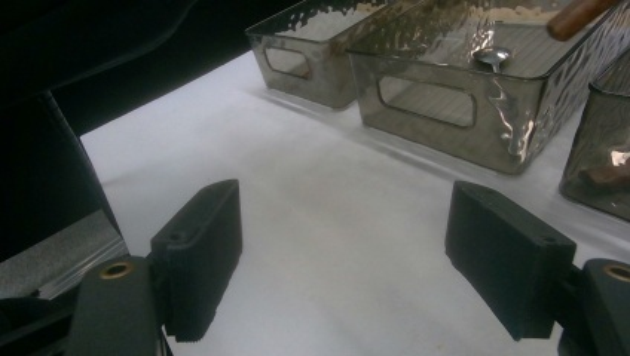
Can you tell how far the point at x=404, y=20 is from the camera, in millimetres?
Looks like 309 millimetres.

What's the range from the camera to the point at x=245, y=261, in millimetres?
Somewhere near 233 millimetres.

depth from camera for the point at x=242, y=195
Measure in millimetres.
Approximately 288 millimetres.

